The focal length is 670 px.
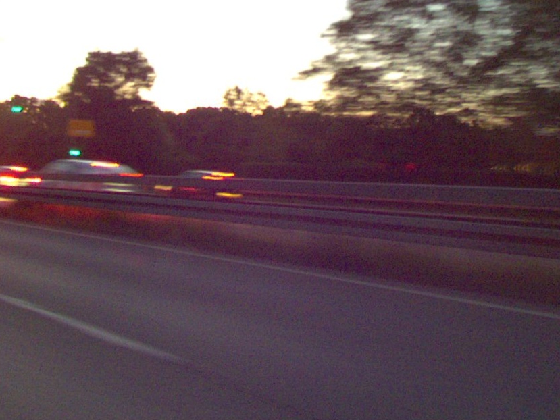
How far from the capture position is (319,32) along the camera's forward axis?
38408 millimetres

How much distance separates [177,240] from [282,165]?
37229 millimetres

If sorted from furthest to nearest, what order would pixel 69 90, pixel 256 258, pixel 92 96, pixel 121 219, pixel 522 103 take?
pixel 69 90 > pixel 92 96 > pixel 522 103 > pixel 121 219 > pixel 256 258

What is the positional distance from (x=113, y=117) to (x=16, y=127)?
16840 millimetres

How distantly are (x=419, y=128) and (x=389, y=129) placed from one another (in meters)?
1.54

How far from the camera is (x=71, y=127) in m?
48.2

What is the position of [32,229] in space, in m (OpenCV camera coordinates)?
(-5.30, 0.43, 14.09)

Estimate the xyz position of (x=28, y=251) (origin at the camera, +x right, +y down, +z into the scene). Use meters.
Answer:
(-4.05, 0.65, 10.63)

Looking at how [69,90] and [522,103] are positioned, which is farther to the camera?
[69,90]

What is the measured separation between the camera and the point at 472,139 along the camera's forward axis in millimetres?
37081

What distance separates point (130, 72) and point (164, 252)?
44.6 metres

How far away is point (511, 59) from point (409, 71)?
15.6ft

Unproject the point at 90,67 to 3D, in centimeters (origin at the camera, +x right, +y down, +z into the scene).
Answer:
(-1594, -1156, 5477)

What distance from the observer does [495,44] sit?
36804mm

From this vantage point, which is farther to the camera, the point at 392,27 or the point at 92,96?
the point at 92,96

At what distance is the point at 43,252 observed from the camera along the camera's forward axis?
10.6 metres

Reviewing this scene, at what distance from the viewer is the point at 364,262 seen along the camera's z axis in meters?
10.1

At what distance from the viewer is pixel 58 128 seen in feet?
193

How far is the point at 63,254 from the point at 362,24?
27.6 meters

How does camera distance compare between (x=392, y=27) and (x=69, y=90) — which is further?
(x=69, y=90)

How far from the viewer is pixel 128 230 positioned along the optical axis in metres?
13.1

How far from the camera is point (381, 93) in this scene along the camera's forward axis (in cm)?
3655

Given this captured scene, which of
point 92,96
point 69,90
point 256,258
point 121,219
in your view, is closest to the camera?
point 256,258
